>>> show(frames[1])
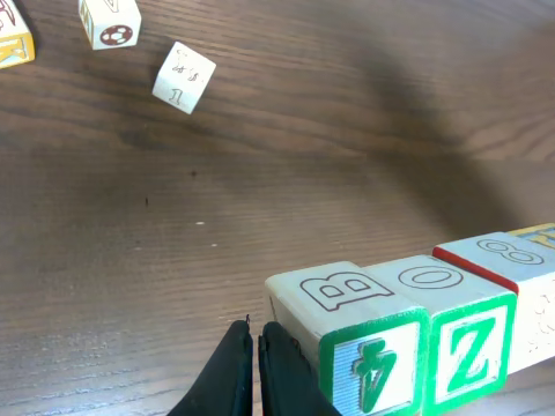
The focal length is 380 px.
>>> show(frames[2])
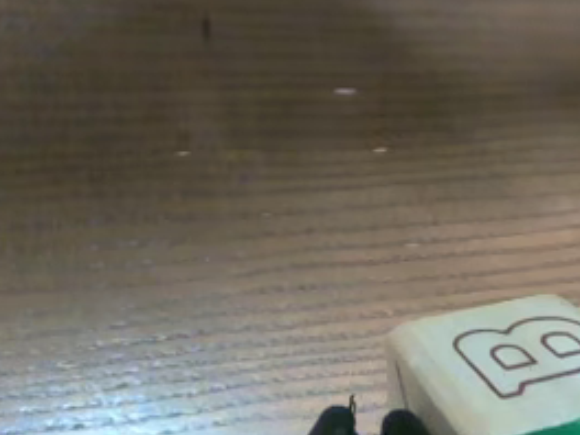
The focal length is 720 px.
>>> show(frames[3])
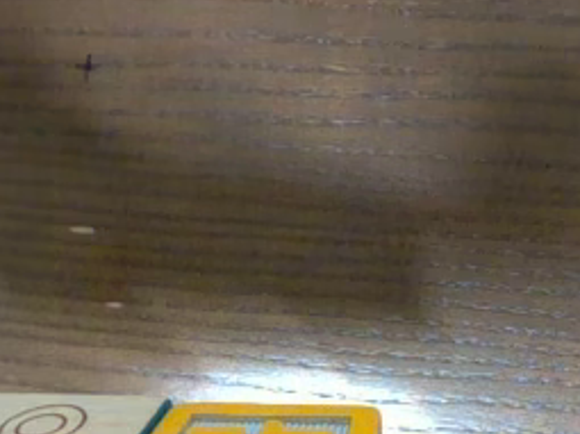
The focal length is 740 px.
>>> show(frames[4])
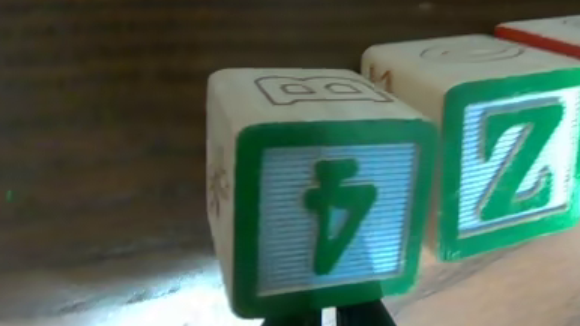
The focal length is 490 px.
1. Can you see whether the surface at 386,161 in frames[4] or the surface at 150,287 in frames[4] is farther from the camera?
surface at 150,287 in frames[4]
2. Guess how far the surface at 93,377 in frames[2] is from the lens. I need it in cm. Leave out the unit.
17.0
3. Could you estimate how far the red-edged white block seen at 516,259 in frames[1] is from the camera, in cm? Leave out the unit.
11.4
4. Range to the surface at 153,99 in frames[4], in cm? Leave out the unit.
8.6
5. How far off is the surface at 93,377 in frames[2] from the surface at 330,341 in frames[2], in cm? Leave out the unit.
5.7
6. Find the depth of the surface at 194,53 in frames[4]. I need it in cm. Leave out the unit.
8.5
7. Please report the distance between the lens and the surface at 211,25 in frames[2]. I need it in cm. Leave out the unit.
17.6
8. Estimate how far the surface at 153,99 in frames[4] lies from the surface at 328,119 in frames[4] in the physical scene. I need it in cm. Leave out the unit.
3.8
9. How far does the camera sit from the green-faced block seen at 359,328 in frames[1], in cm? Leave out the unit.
8.0
